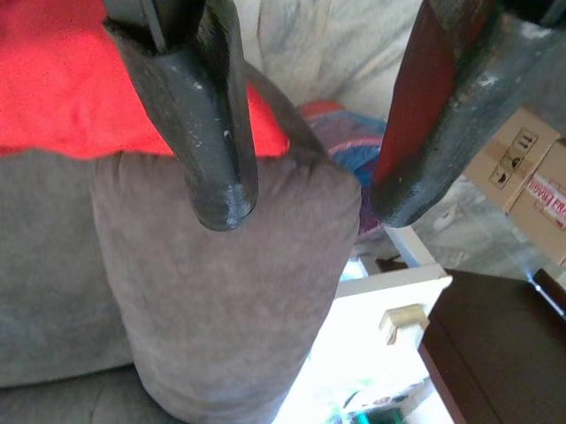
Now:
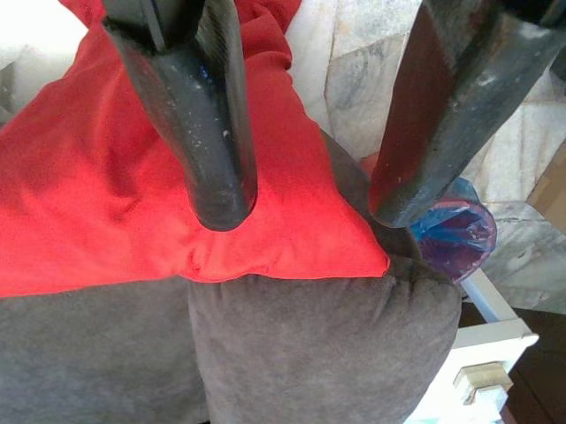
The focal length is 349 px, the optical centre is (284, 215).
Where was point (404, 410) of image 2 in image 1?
[311, 307]
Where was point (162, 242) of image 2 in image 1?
[38, 91]
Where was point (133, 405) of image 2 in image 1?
[43, 337]
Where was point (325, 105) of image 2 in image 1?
[259, 46]
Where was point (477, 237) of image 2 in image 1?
hidden
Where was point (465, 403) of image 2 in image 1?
[388, 343]
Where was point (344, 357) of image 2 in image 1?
[243, 235]
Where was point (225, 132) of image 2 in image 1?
on the gripper
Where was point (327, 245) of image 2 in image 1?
hidden
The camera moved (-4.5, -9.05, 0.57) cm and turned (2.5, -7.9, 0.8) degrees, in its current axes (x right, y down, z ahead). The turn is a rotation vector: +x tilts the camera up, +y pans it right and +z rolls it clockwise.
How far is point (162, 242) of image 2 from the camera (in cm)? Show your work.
Match in image 1: (38, 91)
Lens distortion: small
Corrected for the turn = (38, 91) rotated by (-2.5, 7.9, -0.8) degrees = (105, 120)
Shift in y = 120 − 242 = -122 px
Pixels from centre = 120 − 215 = -95 px
Depth = (focal length × move down − pixels from centre × move ahead) / shift = (349 × (-9.05) − (-95) × 0.57) / (-122) = (-3158.45 − (-54.15)) / (-122) = -3104.3 / (-122) = 25.4 cm
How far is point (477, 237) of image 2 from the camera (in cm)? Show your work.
Match in image 1: hidden, so can't triangulate
Depth by eye ≈ 68.4 cm
